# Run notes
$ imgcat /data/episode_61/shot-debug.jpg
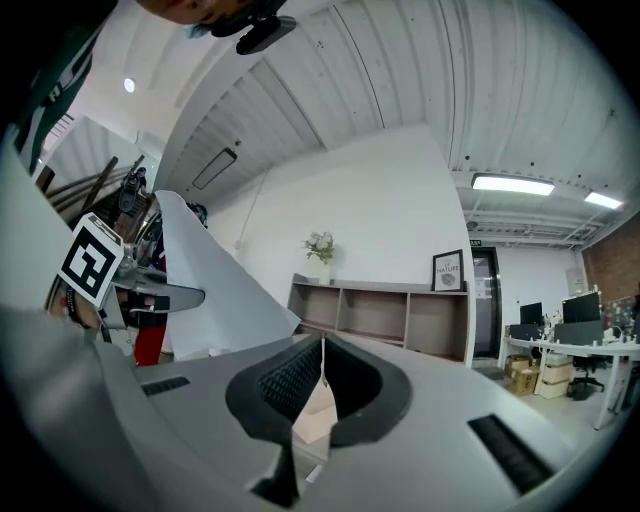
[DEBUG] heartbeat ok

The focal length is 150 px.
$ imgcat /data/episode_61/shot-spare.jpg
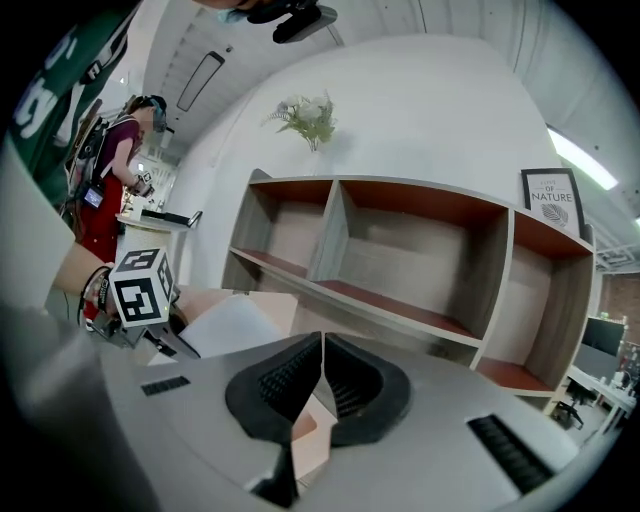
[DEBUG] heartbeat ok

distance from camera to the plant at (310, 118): 0.36 metres.
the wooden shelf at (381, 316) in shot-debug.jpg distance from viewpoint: 0.74 metres.
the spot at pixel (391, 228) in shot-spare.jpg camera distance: 0.35 metres.
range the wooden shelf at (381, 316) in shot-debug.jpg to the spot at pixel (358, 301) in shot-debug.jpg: 0.15 metres.
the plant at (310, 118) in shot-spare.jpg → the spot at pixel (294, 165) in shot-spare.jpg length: 0.21 metres.
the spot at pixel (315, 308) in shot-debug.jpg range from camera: 0.93 metres.
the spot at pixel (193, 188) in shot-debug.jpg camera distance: 2.49 metres.
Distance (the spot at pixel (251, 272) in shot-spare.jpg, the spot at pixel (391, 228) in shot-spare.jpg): 0.49 metres.
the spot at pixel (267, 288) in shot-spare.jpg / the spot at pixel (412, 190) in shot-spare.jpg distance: 0.52 metres.
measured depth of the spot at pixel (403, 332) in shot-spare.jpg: 0.30 metres.
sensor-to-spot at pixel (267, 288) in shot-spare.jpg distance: 0.52 metres.
